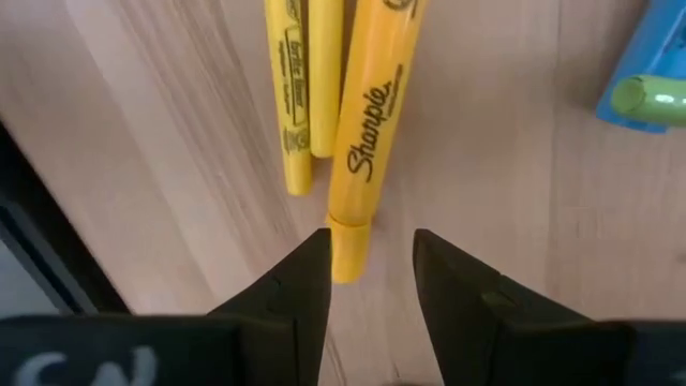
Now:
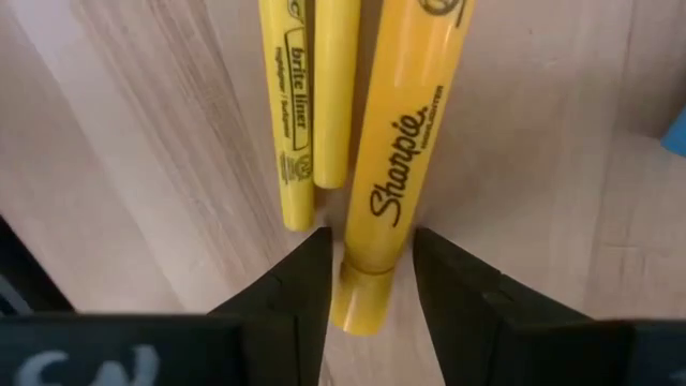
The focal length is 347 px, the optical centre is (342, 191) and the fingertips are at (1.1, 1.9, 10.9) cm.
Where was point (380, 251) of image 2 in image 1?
[357, 204]
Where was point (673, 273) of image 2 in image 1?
[622, 230]
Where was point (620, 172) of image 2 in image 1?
[565, 141]
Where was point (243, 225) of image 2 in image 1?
[254, 195]
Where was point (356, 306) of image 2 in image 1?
[339, 255]
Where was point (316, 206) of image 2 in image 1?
[313, 173]
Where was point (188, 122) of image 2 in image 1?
[209, 108]
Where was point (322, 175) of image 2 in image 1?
[317, 146]
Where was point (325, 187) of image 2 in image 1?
[320, 156]
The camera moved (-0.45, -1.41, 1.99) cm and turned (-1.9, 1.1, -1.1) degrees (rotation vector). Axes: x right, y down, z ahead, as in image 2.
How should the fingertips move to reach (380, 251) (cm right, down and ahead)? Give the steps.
Same point in image 1: (357, 204)
Lens distortion: small
Without the rotation = (357, 204) rotated by (1.9, -1.1, 1.1) degrees = (350, 193)
Parallax in y = 193 - 251 = -58 px
Pixels from centre = 193 - 191 = 2 px
Depth = (focal length × move down - pixels from centre × move ahead) / parallax = (347 × (-1.41) - 2 × 1.99) / (-58) = (-489.27 - 3.98) / (-58) = -493.25 / (-58) = 8.5 cm
Right of the camera = (x - centre x) × depth / focal length = (380 - 342) × 8.5 / 347 = 0.9 cm
Down from the camera = (y - centre y) × depth / focal length = (251 - 191) × 8.5 / 347 = 1.5 cm
Offset = (right, down, depth) - fingertips = (0.9, 1.5, 8.5) - (1.1, 1.9, 10.9) = (-0.2, -0.4, -2.4) cm
Between the fingers? maybe
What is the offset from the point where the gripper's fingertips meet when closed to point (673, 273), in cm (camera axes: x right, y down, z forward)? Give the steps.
Same point in image 1: (622, 230)
Lens distortion: small
Without the rotation = (622, 230) rotated by (1.9, -1.1, 1.1) degrees = (610, 223)
Parallax in x = 610 - 673 = -63 px
Pixels from centre = 610 - 342 = 268 px
Depth = (focal length × move right - pixels from centre × move ahead) / parallax = (347 × (-0.45) - 268 × 1.99) / (-63) = (-156.15 - 533.32) / (-63) = -689.47 / (-63) = 10.9 cm
Right of the camera = (x - centre x) × depth / focal length = (673 - 342) × 10.9 / 347 = 10.4 cm
Down from the camera = (y - centre y) × depth / focal length = (273 - 191) × 10.9 / 347 = 2.6 cm
Offset = (right, down, depth) - fingertips = (10.4, 2.6, 10.9) - (1.1, 1.9, 10.9) = (9.3, 0.7, 0.0) cm
Between the fingers? no
